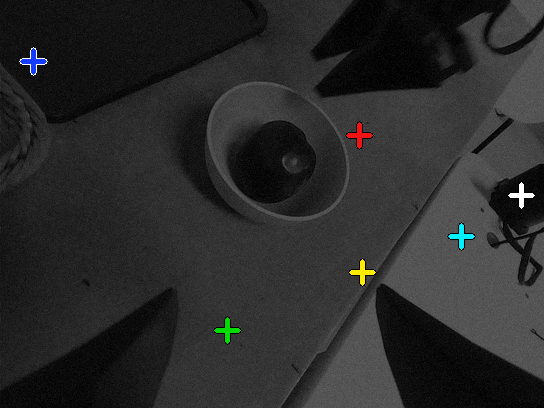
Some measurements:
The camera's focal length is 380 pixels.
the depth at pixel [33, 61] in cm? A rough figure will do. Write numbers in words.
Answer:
Twenty-nine centimetres
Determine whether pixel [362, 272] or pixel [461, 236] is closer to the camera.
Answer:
Pixel [362, 272]
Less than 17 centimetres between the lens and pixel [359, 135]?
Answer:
No
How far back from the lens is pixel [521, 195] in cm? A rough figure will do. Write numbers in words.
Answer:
Forty-three centimetres
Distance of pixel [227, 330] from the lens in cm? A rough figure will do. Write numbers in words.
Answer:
Twenty-eight centimetres
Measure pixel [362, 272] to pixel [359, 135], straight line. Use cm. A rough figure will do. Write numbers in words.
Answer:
Fifteen centimetres
